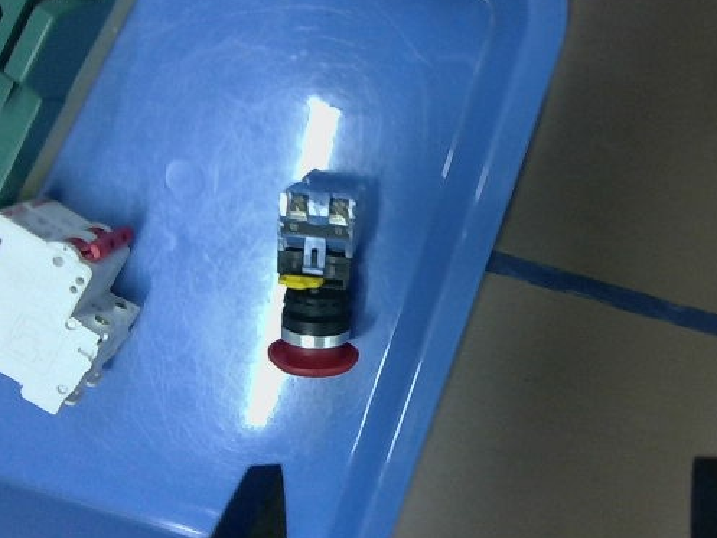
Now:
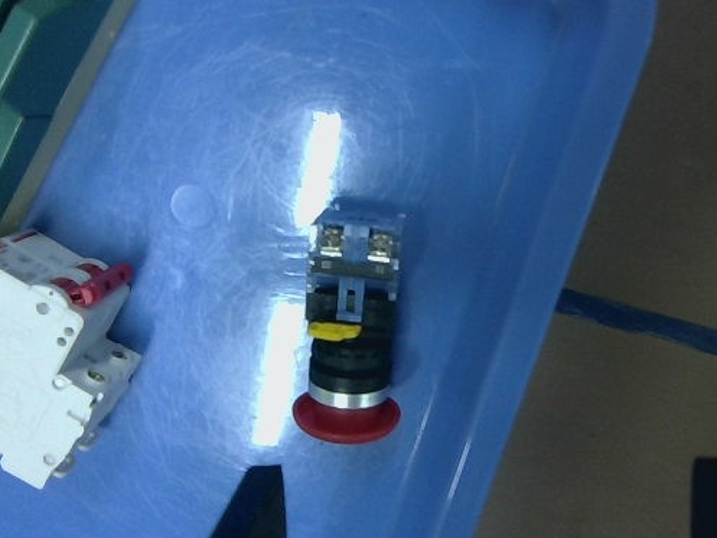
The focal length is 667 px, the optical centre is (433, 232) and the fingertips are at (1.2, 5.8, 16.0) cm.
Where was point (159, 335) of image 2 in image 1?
[155, 289]
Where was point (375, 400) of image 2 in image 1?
[336, 341]
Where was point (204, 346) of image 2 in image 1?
[193, 300]
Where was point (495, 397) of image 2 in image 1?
[437, 341]
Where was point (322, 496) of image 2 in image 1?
[294, 428]
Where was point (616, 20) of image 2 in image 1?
[535, 24]
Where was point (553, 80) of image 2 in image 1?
[487, 73]
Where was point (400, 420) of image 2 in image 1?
[358, 359]
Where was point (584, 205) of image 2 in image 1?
[509, 181]
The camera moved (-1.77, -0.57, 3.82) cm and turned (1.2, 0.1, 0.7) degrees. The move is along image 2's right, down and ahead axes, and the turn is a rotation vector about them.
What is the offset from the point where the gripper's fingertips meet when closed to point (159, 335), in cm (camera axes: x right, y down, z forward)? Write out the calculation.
Same point in image 1: (155, 289)
Lens distortion: small
Without the rotation = (155, 289) rotated by (-1.2, -0.1, -0.7) degrees = (154, 307)
Parallax in y = 307 - 335 = -28 px
Pixels from centre = 307 - 232 = 75 px
Depth = (focal length * move down - pixels from centre * move ahead) / parallax = (667 * (-0.57) - 75 * 3.82) / (-28) = (-380.19 - 286.5) / (-28) = -666.69 / (-28) = 23.8 cm
Right of the camera = (x - centre x) * depth / focal length = (159 - 433) * 23.8 / 667 = -9.8 cm
Down from the camera = (y - centre y) * depth / focal length = (335 - 232) * 23.8 / 667 = 3.7 cm
From the fingertips = (right, down, depth) - fingertips = (-9.8, 3.7, 23.8) - (1.2, 5.8, 16.0) = (-11.0, -2.1, 7.8) cm
Would closing now pinch that exact spot? no
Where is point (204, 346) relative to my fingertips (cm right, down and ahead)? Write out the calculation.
Same point in image 1: (193, 300)
Lens distortion: small
Without the rotation = (193, 300) rotated by (-1.2, -0.1, -0.7) degrees = (192, 317)
Parallax in y = 317 - 346 = -29 px
Pixels from centre = 317 - 232 = 85 px
Depth = (focal length * move down - pixels from centre * move ahead) / parallax = (667 * (-0.57) - 85 * 3.82) / (-29) = (-380.19 - 324.7) / (-29) = -704.89 / (-29) = 24.3 cm
Right of the camera = (x - centre x) * depth / focal length = (204 - 433) * 24.3 / 667 = -8.3 cm
Down from the camera = (y - centre y) * depth / focal length = (346 - 232) * 24.3 / 667 = 4.2 cm
From the fingertips = (right, down, depth) - fingertips = (-8.3, 4.2, 24.3) - (1.2, 5.8, 16.0) = (-9.5, -1.6, 8.3) cm
Would closing now pinch that exact spot? no
